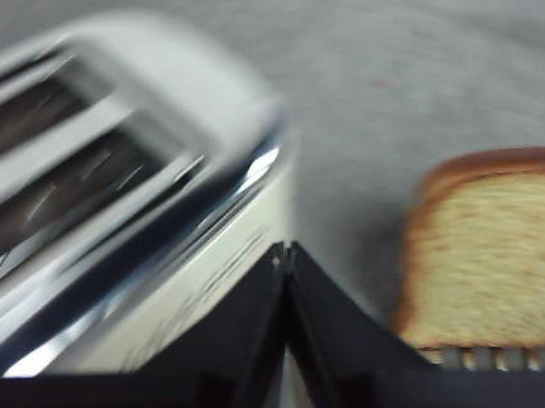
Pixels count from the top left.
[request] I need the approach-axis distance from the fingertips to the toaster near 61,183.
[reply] Roughly 86 millimeters ahead of the tips.
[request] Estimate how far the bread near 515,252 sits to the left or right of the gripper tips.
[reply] Approximately 122 millimeters to the right.
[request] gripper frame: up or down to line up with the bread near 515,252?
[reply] It's down in the gripper's frame.
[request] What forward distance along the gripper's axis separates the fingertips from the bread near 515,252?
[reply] 151 millimeters or so.
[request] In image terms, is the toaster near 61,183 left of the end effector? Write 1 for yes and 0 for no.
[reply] 1
